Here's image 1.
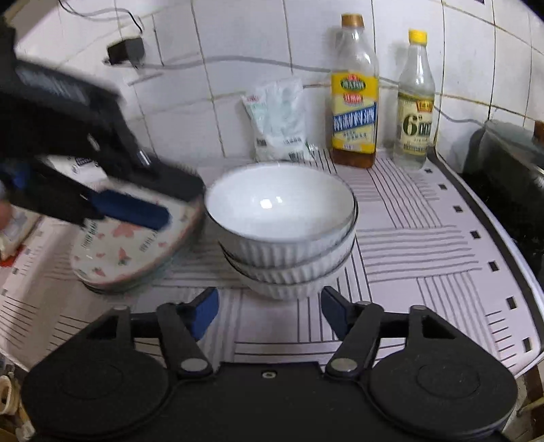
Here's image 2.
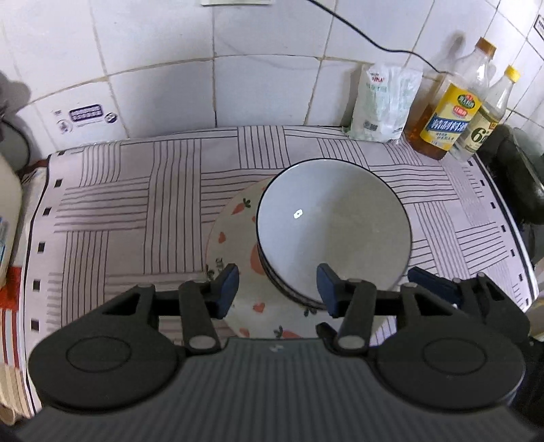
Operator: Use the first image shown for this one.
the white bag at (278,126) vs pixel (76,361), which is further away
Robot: white bag at (278,126)
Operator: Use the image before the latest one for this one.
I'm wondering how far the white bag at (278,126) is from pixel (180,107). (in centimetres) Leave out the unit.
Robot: 19.9
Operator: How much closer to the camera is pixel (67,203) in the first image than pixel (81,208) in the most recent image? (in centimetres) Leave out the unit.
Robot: 16.0
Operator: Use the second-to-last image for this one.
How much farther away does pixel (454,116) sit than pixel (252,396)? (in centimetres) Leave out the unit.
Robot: 34.4
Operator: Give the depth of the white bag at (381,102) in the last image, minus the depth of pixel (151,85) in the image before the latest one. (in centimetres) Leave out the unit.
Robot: -5.1
